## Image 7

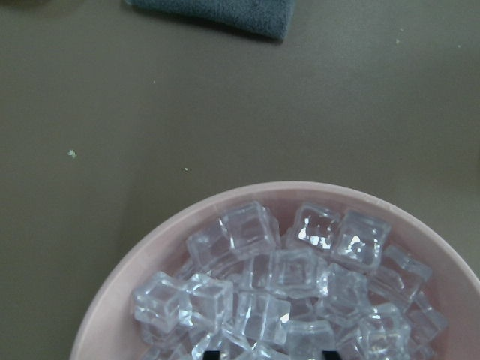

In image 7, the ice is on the right.
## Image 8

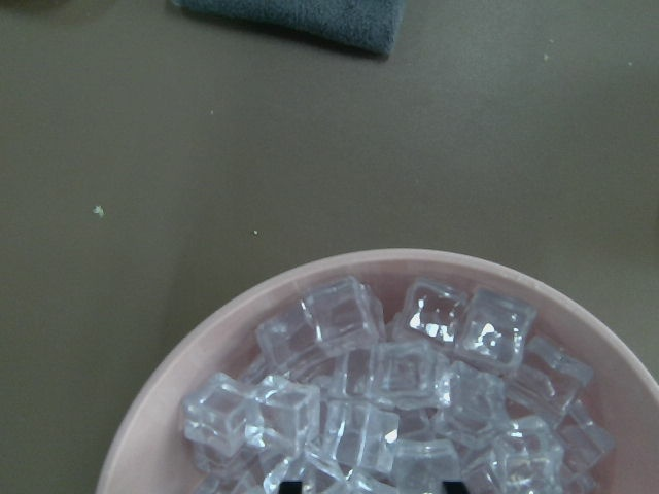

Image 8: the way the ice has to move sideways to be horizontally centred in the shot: left.
